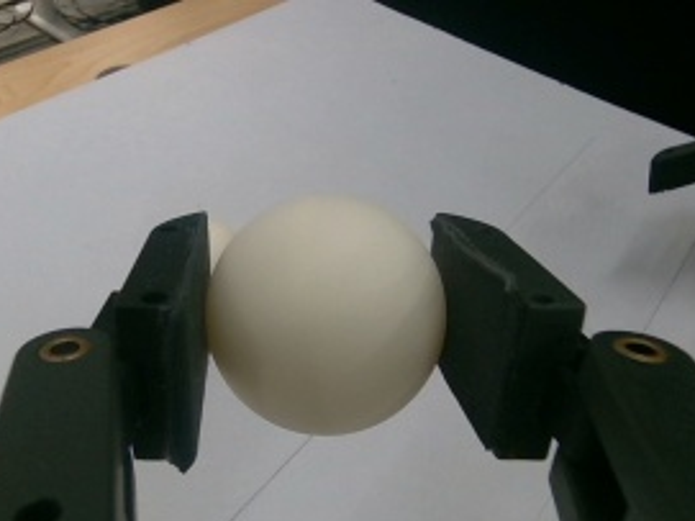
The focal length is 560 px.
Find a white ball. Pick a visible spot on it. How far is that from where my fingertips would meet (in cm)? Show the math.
Where the fingertips would meet: at (308, 284), depth ≈ 10.8 cm
White ball: at (324, 309), depth ≈ 9.4 cm
Forward = object depth - fingertip depth = 9.4 - 10.8 = -1.4 cm
Right of the fingertips ≈ 0.2 cm
Down from the fingertips ≈ 0.5 cm
Straight-line distance = √(forward² + right² + down²) = √((-1.4)² + 0.2² + 0.5²) = 1.5 cm
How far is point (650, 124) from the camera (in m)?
0.447
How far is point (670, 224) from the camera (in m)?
0.364
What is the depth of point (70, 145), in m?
0.361
